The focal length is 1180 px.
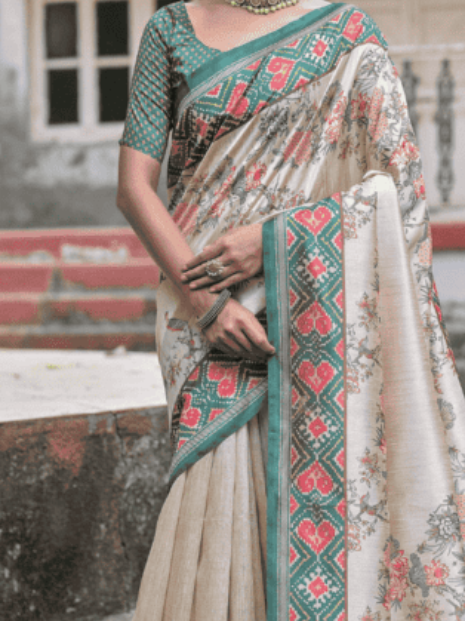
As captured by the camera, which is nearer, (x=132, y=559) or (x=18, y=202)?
(x=132, y=559)

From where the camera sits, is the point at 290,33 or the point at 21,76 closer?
the point at 290,33

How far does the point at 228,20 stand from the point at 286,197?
0.33 meters

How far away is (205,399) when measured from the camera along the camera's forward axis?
1993 millimetres

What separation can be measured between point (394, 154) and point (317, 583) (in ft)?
2.36

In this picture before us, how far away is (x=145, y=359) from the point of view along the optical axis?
14.9ft

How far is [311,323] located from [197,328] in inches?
7.8

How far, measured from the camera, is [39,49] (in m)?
9.07

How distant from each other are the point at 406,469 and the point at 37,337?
5160 millimetres

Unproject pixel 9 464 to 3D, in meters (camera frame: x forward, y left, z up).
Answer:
(2.70, 0.51, -0.36)

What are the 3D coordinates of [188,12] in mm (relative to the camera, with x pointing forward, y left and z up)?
(2081, 76, 516)

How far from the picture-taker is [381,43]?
2057mm

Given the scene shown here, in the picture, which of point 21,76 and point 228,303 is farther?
point 21,76

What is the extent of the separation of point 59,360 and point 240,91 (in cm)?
274

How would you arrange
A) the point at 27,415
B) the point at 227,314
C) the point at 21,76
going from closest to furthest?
the point at 227,314
the point at 27,415
the point at 21,76

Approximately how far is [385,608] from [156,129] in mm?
894

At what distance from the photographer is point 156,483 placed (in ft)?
9.87

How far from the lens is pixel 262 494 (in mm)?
1980

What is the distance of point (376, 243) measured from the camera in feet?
6.45

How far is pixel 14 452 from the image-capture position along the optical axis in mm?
2704

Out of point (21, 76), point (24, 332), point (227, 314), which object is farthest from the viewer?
point (21, 76)

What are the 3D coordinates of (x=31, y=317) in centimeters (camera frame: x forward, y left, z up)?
(702, 119, -5)

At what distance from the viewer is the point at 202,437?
197 centimetres
